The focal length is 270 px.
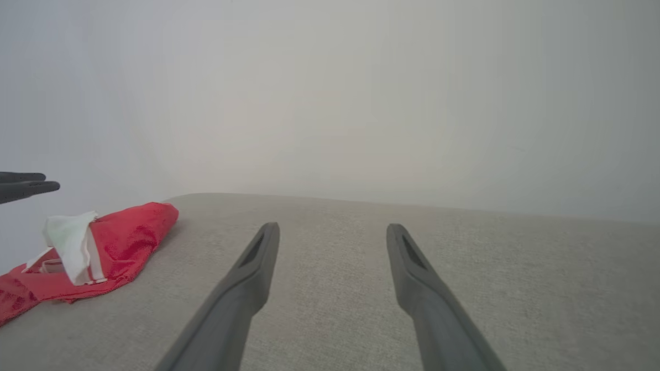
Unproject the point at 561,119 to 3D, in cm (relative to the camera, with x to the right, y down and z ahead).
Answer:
(35.1, -10.0, 40.2)

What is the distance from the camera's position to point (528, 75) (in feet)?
1.284

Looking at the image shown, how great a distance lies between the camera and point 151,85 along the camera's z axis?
64.7 cm

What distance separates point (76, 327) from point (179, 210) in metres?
0.246

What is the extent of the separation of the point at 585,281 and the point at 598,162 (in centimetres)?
30.9

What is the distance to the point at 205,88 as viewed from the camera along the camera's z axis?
0.603 meters

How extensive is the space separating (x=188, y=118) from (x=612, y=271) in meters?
0.765

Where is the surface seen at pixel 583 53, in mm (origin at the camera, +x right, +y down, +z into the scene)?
(347, -180, 354)

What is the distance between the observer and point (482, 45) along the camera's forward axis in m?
0.397

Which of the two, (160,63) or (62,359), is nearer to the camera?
(62,359)

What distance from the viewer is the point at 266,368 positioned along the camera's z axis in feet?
0.625

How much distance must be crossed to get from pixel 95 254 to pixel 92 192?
70.0 centimetres

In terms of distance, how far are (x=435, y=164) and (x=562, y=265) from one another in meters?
0.297

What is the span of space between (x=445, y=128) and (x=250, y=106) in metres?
0.398

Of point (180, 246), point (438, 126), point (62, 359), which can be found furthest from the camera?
point (438, 126)

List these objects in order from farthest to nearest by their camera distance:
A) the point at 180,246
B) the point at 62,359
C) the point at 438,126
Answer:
the point at 438,126, the point at 180,246, the point at 62,359

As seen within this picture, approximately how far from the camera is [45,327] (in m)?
0.271

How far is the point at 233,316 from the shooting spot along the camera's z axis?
70mm

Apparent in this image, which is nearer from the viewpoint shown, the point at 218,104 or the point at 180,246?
the point at 180,246

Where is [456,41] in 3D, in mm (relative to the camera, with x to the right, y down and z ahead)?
(193, -219, 407)

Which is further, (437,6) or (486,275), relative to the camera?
(437,6)

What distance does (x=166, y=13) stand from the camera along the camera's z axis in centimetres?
54.7

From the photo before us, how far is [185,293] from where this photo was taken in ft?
0.889
